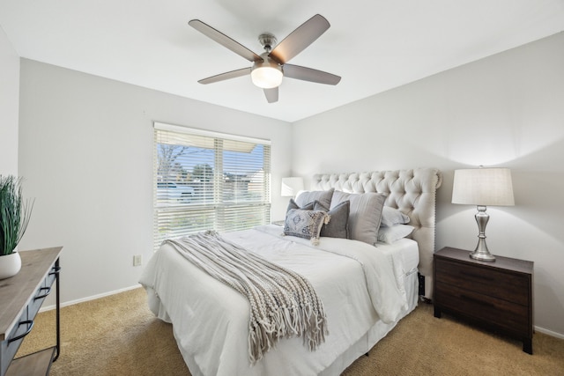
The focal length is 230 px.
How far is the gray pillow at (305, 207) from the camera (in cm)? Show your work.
Edges: (287, 205), (314, 204)
Physical span ≈ 31.1 cm
Span in pixels = √((314 - 287)² + (205 - 204)²) = 27 px
Distance = focal length × physical span / span in pixels = 230 × 31.1 / 27 = 264.9 cm
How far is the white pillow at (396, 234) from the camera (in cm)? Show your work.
Edges: (377, 235), (414, 228)
Physical span ≈ 38.0 cm
Span in pixels = √((414 - 377)² + (235 - 228)²) = 38 px
Distance = focal length × physical span / span in pixels = 230 × 38.0 / 38 = 230.0 cm
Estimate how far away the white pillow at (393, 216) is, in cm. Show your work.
Edges: (381, 219), (410, 219)
Physical span ≈ 30.4 cm
Span in pixels = 410 - 381 = 29 px
Distance = focal length × physical span / span in pixels = 230 × 30.4 / 29 = 241.1 cm
